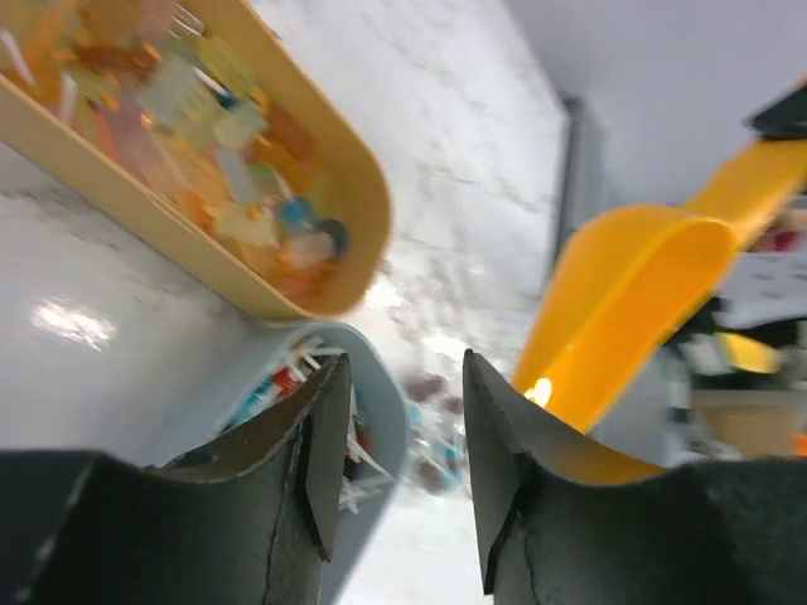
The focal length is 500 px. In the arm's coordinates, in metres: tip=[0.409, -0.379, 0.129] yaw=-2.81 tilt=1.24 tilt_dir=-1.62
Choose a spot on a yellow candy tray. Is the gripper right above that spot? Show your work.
Yellow candy tray: at (32, 131)
Going straight down, the gripper lands at: (262, 376)
Error right in the image ~ -0.086 m
Error up in the image ~ 0.075 m
Image right, in the arm's axes = (cos(yaw), sin(yaw)) = (cos(-2.81), sin(-2.81)) = (-0.946, -0.326)
Image up, in the arm's axes = (-sin(yaw), cos(yaw)) = (0.326, -0.946)
Move = error right * image right + error up * image up = -0.086 * (-0.946, -0.326) + 0.075 * (0.326, -0.946) = (0.106, -0.043) m
Target = tip + move = (0.409, -0.379) + (0.106, -0.043) = (0.515, -0.422) m
Length of the move = sqrt(0.106**2 + (-0.043)**2) = 0.114 m
Lined up (within 0.02 m)? 0.114 >= 0.02, so no
